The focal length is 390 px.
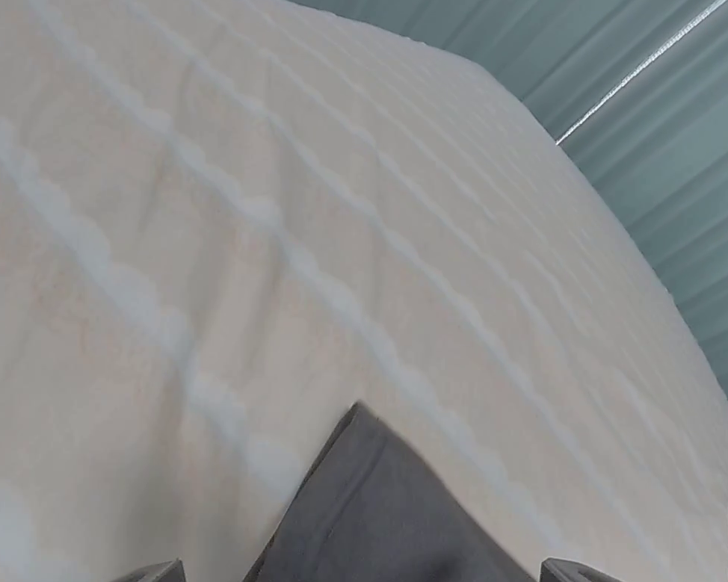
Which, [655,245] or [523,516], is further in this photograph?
[655,245]

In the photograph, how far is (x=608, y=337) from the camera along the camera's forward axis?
390 millimetres

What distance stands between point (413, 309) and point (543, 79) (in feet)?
4.693

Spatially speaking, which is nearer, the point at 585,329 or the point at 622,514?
the point at 622,514

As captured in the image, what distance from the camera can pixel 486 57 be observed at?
4.332 ft

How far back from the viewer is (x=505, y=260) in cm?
32.2

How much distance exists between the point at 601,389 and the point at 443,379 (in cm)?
21.0

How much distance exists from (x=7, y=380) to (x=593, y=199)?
1.097 metres

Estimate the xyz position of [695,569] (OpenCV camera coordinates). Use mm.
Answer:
(361, 272, 261)

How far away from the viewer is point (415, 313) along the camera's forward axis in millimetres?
210

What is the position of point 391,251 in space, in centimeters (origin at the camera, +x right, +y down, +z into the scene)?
(1.6, -2.3, 23.0)

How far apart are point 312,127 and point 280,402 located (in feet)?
0.685

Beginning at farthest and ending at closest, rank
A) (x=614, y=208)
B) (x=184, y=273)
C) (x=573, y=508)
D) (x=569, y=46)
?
(x=614, y=208), (x=569, y=46), (x=573, y=508), (x=184, y=273)

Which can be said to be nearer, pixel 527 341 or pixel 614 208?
pixel 527 341

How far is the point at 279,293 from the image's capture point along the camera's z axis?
0.541 feet

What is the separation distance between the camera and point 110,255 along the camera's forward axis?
0.132 metres

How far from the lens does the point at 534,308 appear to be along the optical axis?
0.995 feet

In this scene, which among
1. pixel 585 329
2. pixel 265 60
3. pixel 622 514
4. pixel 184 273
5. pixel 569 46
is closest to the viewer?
pixel 184 273

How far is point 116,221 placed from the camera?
14.2cm

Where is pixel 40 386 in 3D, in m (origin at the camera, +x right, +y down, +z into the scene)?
(-0.097, 0.023, 0.093)

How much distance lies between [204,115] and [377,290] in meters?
0.144

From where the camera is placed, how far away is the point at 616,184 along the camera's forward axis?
126.4 centimetres

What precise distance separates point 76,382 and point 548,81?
1.567m
